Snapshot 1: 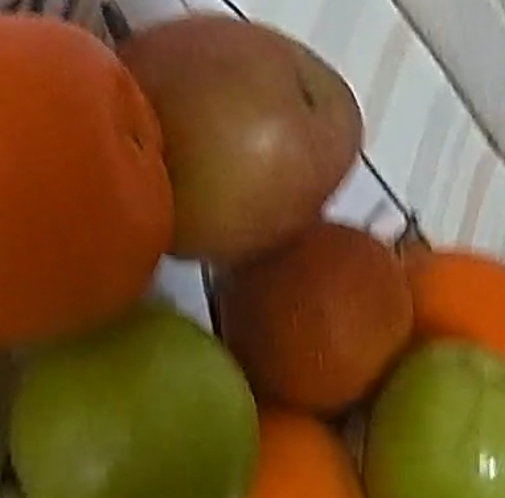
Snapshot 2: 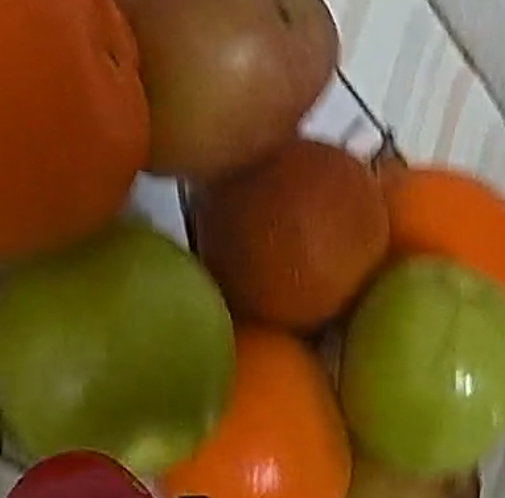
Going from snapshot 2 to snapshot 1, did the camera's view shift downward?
no

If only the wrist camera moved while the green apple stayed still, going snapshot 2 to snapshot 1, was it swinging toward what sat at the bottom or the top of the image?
the top

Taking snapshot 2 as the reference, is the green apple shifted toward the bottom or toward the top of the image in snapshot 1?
toward the bottom

